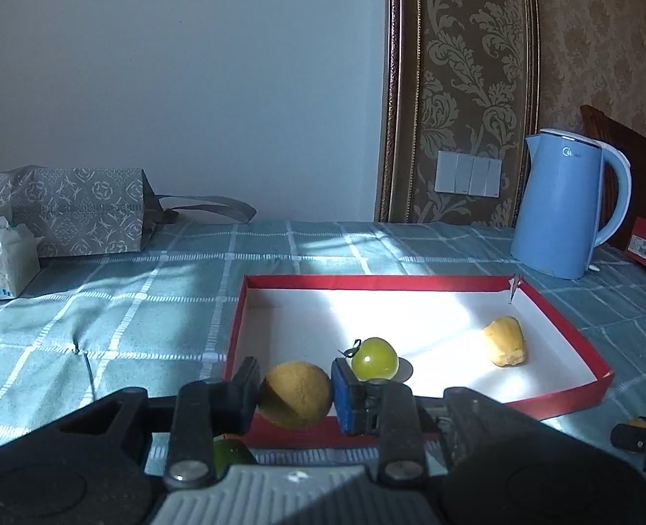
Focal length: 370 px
In the real scene, the grey bag located at column 68, row 217 and the round brown-yellow fruit located at column 295, row 394 are separated by 48 cm, point to point.
In this image, the depth of the red tray located at column 569, row 328 is roughly 30 cm.
The distance from the camera to the round brown-yellow fruit located at column 295, row 394 is 13 cm.
The estimated depth of the grey bag located at column 68, row 217 from the camera is 43 cm.
A string stretched from point column 132, row 63 to the red tray located at column 569, row 328 would measure 87 cm.
